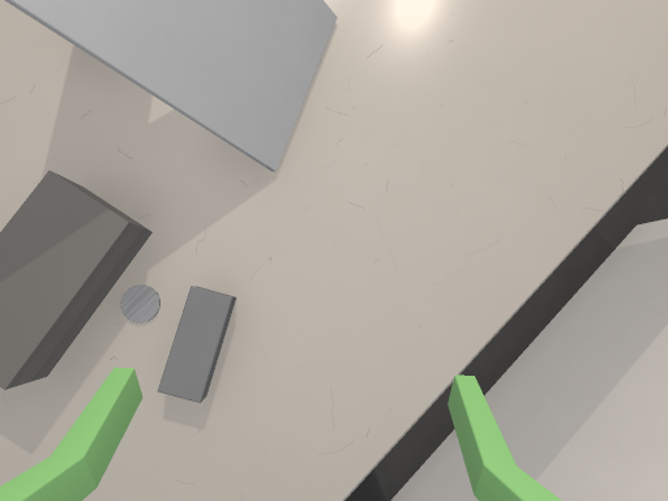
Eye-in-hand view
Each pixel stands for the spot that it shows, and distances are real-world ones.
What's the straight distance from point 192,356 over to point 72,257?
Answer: Approximately 87 mm.
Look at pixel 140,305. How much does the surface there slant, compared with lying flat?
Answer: Approximately 0°.
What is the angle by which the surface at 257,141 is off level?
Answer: Approximately 45°.
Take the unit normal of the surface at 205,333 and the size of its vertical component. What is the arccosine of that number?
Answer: Approximately 0°.
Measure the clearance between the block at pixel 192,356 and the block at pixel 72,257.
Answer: Approximately 45 mm.
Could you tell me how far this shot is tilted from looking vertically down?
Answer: Approximately 7°.
